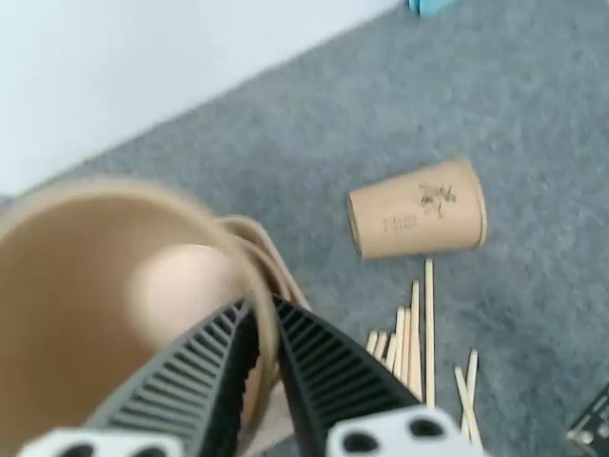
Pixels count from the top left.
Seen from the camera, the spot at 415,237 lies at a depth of 25.7 cm.
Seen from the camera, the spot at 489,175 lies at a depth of 30.6 cm.
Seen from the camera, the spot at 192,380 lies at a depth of 9.1 cm.
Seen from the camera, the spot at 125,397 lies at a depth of 8.5 cm.
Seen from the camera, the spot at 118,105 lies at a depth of 30.5 cm.
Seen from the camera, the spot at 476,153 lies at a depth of 30.9 cm.
